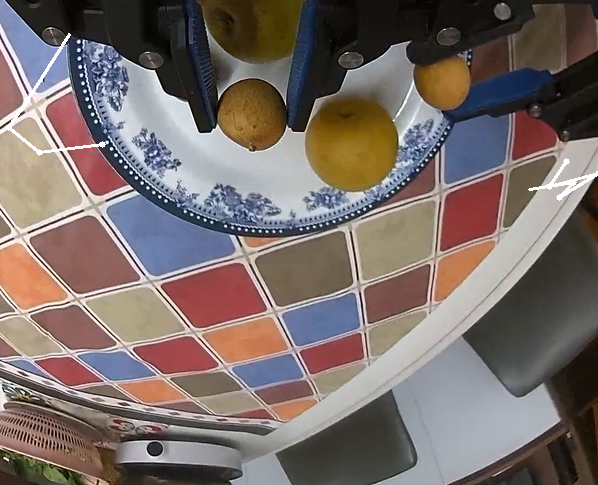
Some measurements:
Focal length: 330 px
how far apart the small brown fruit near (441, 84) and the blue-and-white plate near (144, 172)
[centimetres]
15.3 cm
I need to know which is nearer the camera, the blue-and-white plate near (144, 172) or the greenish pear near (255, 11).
the greenish pear
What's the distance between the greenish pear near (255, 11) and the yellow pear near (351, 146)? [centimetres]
7.4 cm
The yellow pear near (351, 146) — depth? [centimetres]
14.5 cm
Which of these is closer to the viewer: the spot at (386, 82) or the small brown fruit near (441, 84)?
the small brown fruit near (441, 84)
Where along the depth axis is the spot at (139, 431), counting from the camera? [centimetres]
46.3 cm
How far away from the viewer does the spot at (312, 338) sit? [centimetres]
32.4 cm
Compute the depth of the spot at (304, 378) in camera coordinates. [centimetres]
38.4 cm
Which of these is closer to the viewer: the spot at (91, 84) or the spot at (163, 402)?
the spot at (91, 84)
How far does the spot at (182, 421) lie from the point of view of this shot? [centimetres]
43.8 cm
